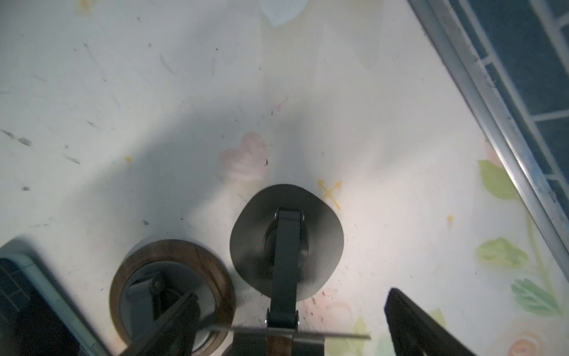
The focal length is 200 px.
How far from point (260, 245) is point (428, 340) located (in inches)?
4.40

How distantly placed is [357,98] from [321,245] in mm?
106

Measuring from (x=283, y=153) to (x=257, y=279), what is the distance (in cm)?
9.4

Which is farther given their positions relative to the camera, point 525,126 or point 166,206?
point 525,126

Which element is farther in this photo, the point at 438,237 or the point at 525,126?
the point at 525,126

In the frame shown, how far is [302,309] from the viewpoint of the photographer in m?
0.161

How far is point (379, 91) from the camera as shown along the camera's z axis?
14.7 centimetres

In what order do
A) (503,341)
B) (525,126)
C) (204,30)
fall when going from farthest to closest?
1. (525,126)
2. (503,341)
3. (204,30)

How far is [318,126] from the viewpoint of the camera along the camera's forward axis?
0.486 feet

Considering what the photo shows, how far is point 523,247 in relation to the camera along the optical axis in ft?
0.521

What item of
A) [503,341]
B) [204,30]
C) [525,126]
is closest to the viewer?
[204,30]

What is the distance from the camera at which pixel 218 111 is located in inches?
5.75

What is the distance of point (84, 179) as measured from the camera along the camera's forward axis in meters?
0.149

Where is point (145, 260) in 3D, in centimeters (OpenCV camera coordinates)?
(-10.4, 5.1, 14.6)

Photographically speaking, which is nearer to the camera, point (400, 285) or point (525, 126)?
point (400, 285)

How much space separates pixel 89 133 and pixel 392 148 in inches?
8.80

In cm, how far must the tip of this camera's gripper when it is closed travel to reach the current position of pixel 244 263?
7.1

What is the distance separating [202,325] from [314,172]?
0.446 feet

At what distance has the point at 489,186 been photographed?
15.4cm

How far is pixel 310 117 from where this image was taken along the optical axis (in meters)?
0.147

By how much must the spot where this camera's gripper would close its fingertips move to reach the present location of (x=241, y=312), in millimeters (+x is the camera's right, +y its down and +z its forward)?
(-37, 44, 67)

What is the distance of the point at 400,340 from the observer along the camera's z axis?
8.1cm

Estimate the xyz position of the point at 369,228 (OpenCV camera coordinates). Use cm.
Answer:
(6.2, 3.1, 15.6)

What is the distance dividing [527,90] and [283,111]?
0.698 feet

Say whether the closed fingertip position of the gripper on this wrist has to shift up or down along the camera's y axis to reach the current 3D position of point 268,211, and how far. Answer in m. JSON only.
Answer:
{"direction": "up", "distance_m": 0.032}

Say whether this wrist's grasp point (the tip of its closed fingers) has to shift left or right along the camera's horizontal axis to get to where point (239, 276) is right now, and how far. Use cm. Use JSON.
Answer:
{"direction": "left", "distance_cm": 3.8}

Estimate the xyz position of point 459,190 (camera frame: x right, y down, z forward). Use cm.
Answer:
(13.1, 0.3, 15.4)
